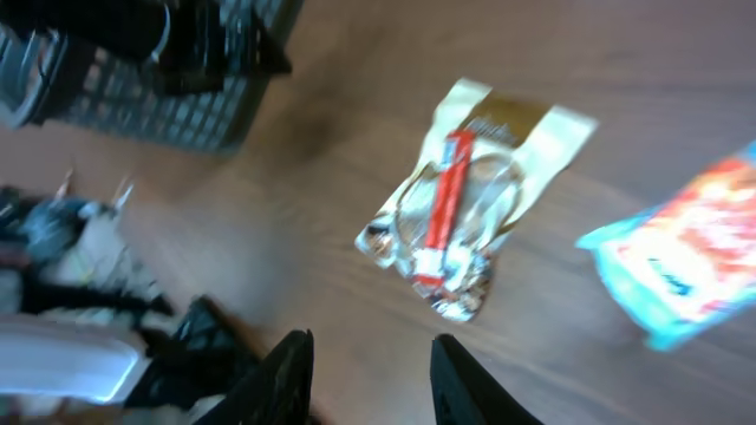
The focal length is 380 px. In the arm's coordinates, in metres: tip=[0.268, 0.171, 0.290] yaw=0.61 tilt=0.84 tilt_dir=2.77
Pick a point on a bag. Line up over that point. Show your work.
Bag: pixel (466, 194)
Spot straight below the gripper: (551, 318)
Offset right in the image ≈ -0.065 m
Offset up in the image ≈ 0.118 m
Image right, in the arm's axes = (cos(yaw), sin(yaw)) = (cos(0.61), sin(0.61)) = (0.820, 0.573)
Image up, in the arm's axes = (-sin(yaw), cos(yaw)) = (-0.573, 0.820)
Move = offset right · image right + offset up · image up = -0.065 · (0.820, 0.573) + 0.118 · (-0.573, 0.820) = (-0.121, 0.060) m
New position = tip + move = (0.268, 0.171) + (-0.121, 0.060) = (0.147, 0.231) m
Length of the move = √((-0.121)² + 0.060²) = 0.135 m
Lined up already (within 0.02 m)? 0.135 ≥ 0.02, so no
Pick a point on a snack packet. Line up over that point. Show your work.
Snack packet: pixel (697, 247)
Spot straight below the gripper: (551, 318)
Offset right in the image ≈ 0.091 m
Offset up in the image ≈ 0.040 m
Image right, in the arm's axes = (cos(yaw), sin(yaw)) = (cos(0.61), sin(0.61)) = (0.820, 0.573)
Image up, in the arm's axes = (-sin(yaw), cos(yaw)) = (-0.573, 0.820)
Move = offset right · image right + offset up · image up = 0.091 · (0.820, 0.573) + 0.040 · (-0.573, 0.820) = (0.052, 0.085) m
New position = tip + move = (0.268, 0.171) + (0.052, 0.085) = (0.320, 0.256) m
Length of the move = √(0.052² + 0.085²) = 0.100 m
Lined up already (within 0.02 m)? 0.100 ≥ 0.02, so no
